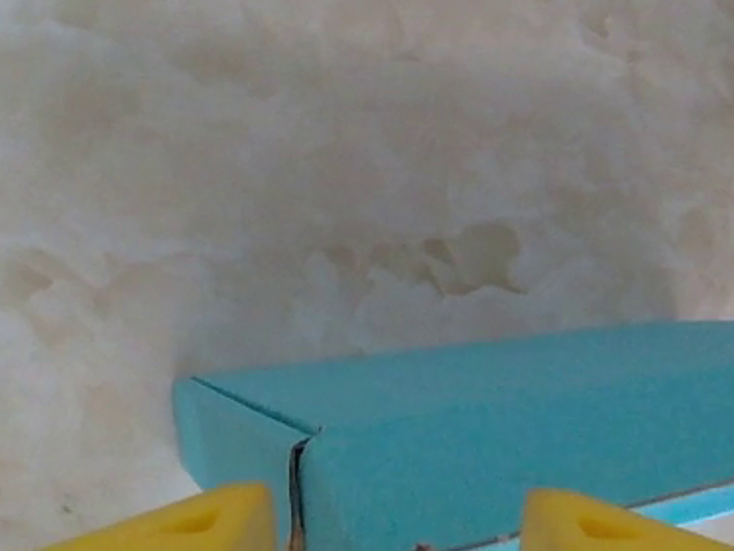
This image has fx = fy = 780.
**Question:** Camera-to-spot at pixel column 307, row 325 range?
[A] 0.388m [B] 0.259m [C] 0.580m [D] 0.173m
**Answer:** B

**Question:** What's the additional depth of the spot at pixel column 455, row 199 compared with the spot at pixel column 374, row 374?
[A] 0.144m [B] 0.072m [C] 0.036m
**Answer:** B

**Question:** Let me know the depth of the spot at pixel column 140, row 233.
[A] 0.153m [B] 0.377m [C] 0.240m
**Answer:** C

**Question:** Along the viewing direction, how far away is the spot at pixel column 611, row 264?
[A] 0.098m [B] 0.209m [C] 0.143m [D] 0.305m
**Answer:** D

**Question:** How far off is the spot at pixel column 693, row 180 from whoever took this picture?
[A] 0.321m [B] 0.507m
**Answer:** A

**Question:** How far would I have to move to get from the spot at pixel column 693, row 180 to the spot at pixel column 140, row 233 in a straight line?
[A] 0.153m [B] 0.331m [C] 0.225m
**Answer:** C

**Question:** Estimate depth: the spot at pixel column 729, row 107.
[A] 0.032m [B] 0.151m [C] 0.329m [D] 0.069m
**Answer:** C

